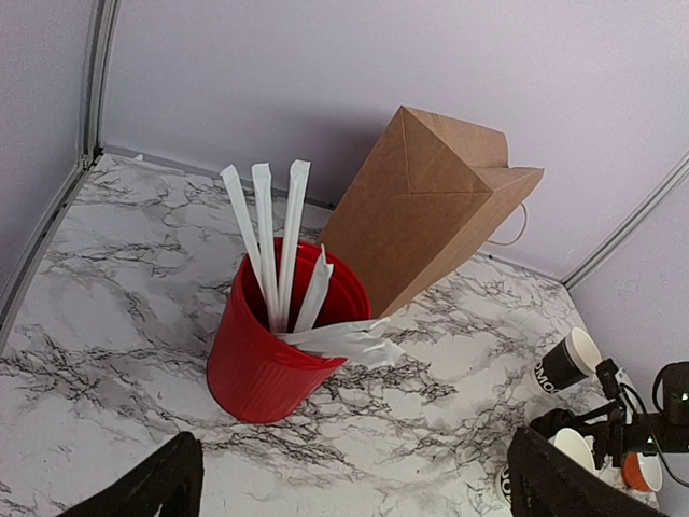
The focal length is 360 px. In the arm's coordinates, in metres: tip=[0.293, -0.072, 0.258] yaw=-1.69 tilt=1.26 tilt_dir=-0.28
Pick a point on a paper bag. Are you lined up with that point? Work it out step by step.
Paper bag: pixel (434, 189)
Where the gripper would land if lowered straight down: (223, 513)
Gap right in the picture ≈ 0.096 m
Gap up in the picture ≈ 0.242 m
Picture right, in the arm's axes = (cos(yaw), sin(yaw)) = (cos(-1.69), sin(-1.69)) = (-0.119, -0.993)
Picture up, in the arm's axes = (-sin(yaw), cos(yaw)) = (0.993, -0.119)
Move = gap right × picture right + gap up × picture up = 0.096 × (-0.119, -0.993) + 0.242 × (0.993, -0.119) = (0.229, -0.124) m
Target = tip + move = (0.293, -0.072) + (0.229, -0.124) = (0.522, -0.196) m
Distance to move = √(0.229² + (-0.124)²) = 0.260 m
Lined up (within 0.02 m)? 0.260 ≥ 0.02, so no
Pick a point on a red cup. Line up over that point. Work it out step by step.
Red cup: pixel (262, 377)
Where the gripper would land if lowered straight down: (223, 513)
Gap right in the picture ≈ 0.000 m
Gap up in the picture ≈ 0.095 m
Picture right, in the arm's axes = (cos(yaw), sin(yaw)) = (cos(-1.69), sin(-1.69)) = (-0.119, -0.993)
Picture up, in the arm's axes = (-sin(yaw), cos(yaw)) = (0.993, -0.119)
Move = gap right × picture right + gap up × picture up = 0.000 × (-0.119, -0.993) + 0.095 × (0.993, -0.119) = (0.094, -0.011) m
Target = tip + move = (0.293, -0.072) + (0.094, -0.011) = (0.387, -0.083) m
Distance to move = √(0.094² + (-0.011)²) = 0.095 m
Lined up before moving (within 0.02 m)? 0.095 ≥ 0.02, so no
